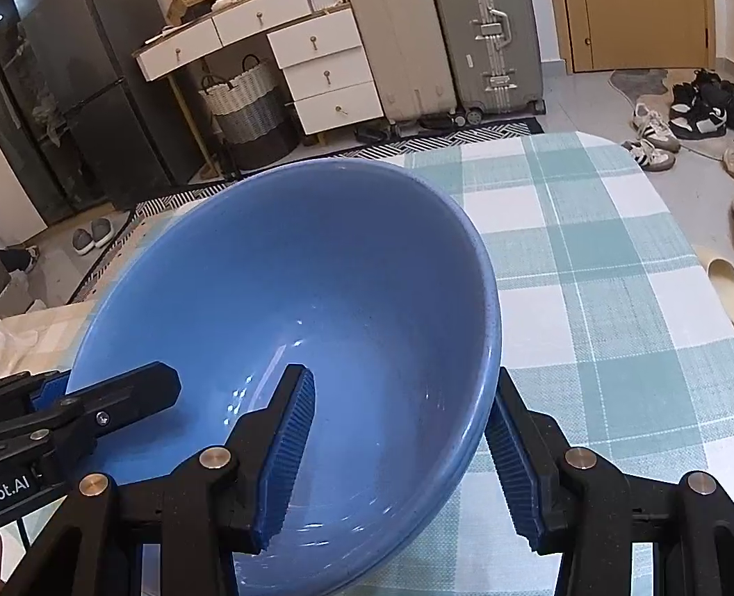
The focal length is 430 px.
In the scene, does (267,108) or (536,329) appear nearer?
(536,329)

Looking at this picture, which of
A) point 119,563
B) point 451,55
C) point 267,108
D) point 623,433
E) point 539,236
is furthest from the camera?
point 267,108

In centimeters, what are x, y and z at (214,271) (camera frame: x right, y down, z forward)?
(-6.3, -1.0, 16.8)

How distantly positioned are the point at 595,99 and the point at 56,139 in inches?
125.88

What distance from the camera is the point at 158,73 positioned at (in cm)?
170.5

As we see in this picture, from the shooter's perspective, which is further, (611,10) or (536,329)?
(611,10)

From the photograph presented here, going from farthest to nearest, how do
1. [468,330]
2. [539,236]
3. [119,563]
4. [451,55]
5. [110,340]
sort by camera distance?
1. [451,55]
2. [539,236]
3. [110,340]
4. [468,330]
5. [119,563]

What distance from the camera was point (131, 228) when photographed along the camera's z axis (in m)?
2.063

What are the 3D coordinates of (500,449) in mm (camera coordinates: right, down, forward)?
(31, 36, 92)

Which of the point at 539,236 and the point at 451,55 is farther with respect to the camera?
the point at 451,55

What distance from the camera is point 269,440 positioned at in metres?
0.084

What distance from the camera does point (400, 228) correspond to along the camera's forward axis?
144 mm

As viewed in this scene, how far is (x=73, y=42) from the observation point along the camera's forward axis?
1554mm

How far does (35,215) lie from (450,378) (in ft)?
12.165

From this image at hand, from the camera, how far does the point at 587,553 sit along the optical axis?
5.1cm

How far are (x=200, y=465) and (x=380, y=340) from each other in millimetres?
98

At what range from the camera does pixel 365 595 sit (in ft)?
0.731

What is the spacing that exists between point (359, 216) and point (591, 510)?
0.122 metres

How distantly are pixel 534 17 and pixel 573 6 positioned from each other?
0.660m

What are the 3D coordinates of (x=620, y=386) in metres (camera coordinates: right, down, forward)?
(0.182, 0.068, 0.266)

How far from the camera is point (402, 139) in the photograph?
1807mm

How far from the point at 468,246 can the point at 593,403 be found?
0.221 metres

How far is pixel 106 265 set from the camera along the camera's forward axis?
1.871 metres
